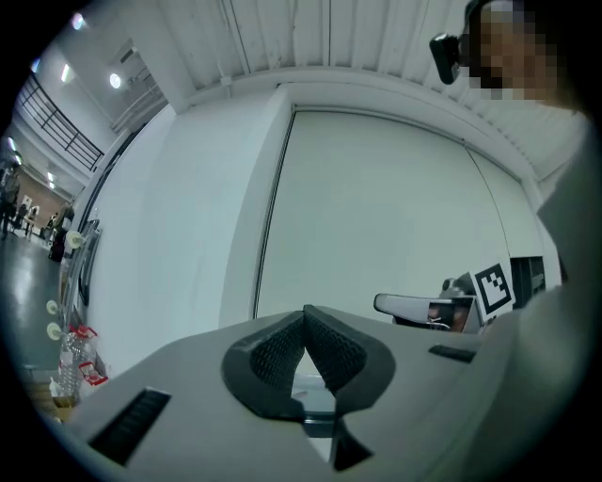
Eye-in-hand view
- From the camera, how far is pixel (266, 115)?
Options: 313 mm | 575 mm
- 575 mm
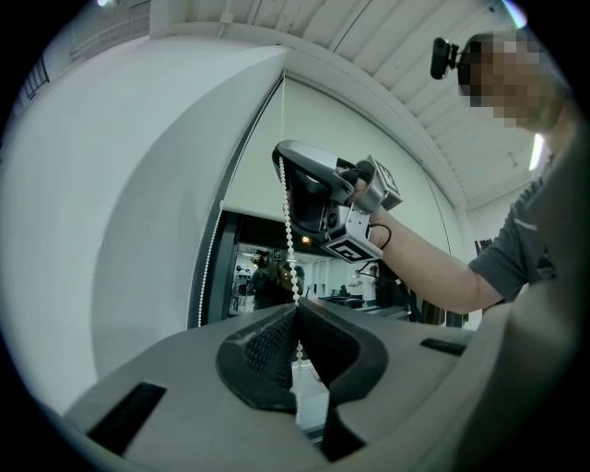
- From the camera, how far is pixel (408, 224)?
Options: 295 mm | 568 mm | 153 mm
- 568 mm
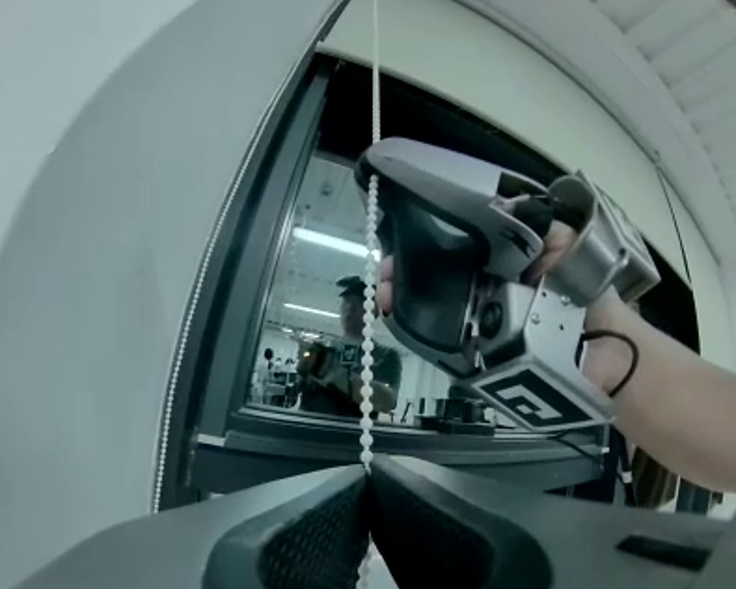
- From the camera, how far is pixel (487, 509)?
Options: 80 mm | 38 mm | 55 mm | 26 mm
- 55 mm
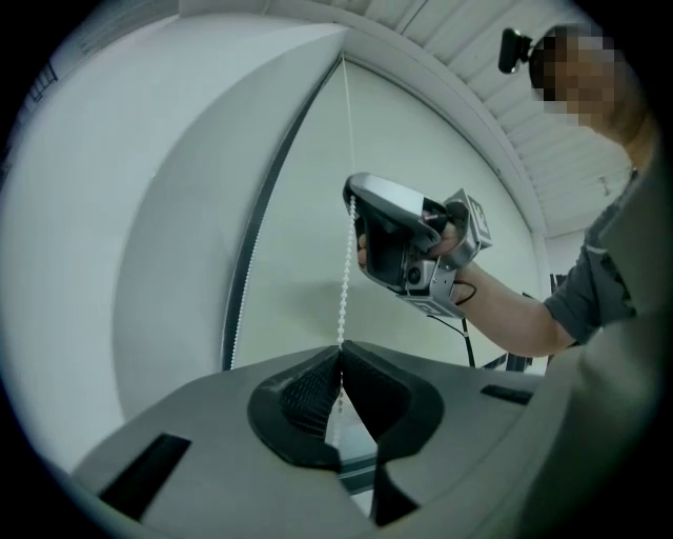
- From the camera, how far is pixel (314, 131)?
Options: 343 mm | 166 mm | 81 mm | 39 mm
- 343 mm
